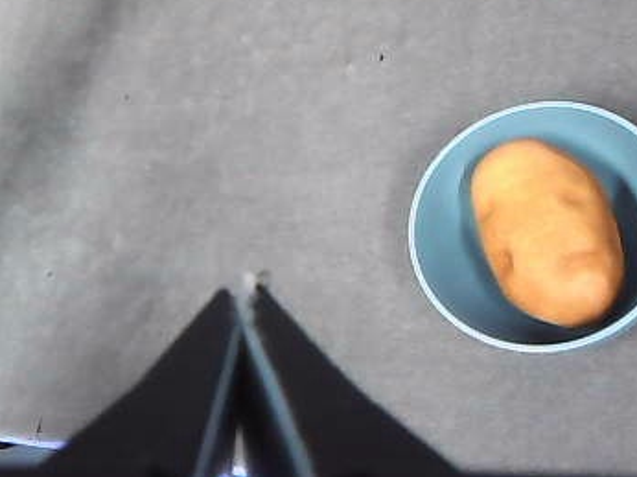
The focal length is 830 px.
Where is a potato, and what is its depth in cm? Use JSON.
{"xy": [551, 240], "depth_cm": 36.4}
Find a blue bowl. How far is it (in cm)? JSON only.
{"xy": [599, 139], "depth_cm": 39.4}
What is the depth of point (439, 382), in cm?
42.9
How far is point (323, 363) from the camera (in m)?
0.103
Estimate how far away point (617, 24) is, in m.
0.457
